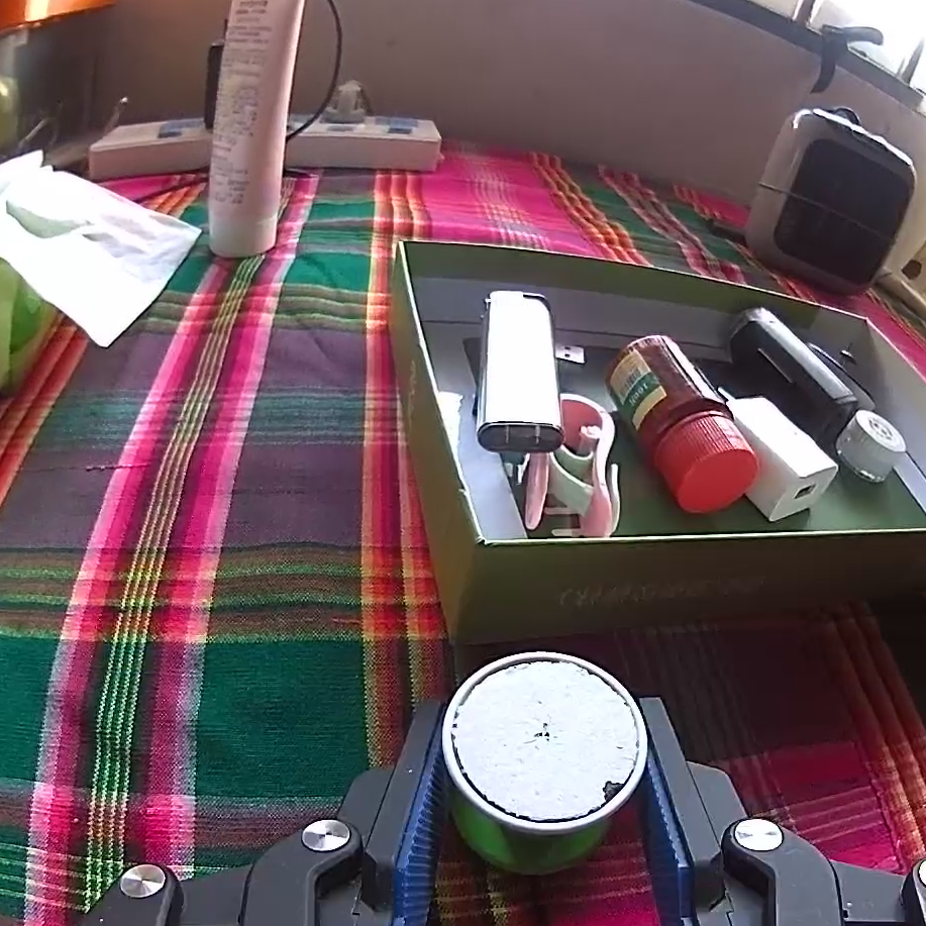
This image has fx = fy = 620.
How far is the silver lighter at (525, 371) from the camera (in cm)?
17.4
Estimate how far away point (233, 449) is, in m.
0.164
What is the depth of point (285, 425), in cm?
17.6
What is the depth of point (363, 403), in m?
0.189
